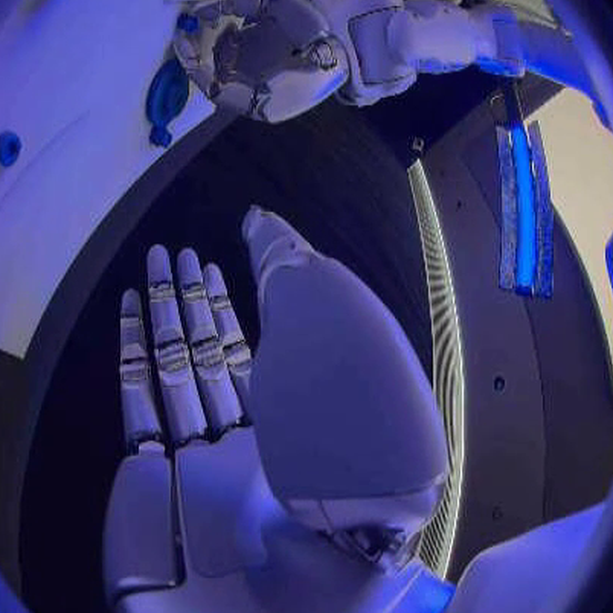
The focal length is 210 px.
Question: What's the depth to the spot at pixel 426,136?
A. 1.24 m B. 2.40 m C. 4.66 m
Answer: B. 2.40 m

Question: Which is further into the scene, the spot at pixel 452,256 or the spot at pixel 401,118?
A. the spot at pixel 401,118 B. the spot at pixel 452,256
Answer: A. the spot at pixel 401,118

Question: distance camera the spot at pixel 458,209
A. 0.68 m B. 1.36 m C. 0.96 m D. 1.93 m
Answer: D. 1.93 m

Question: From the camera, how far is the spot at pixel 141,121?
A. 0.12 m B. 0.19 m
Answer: A. 0.12 m

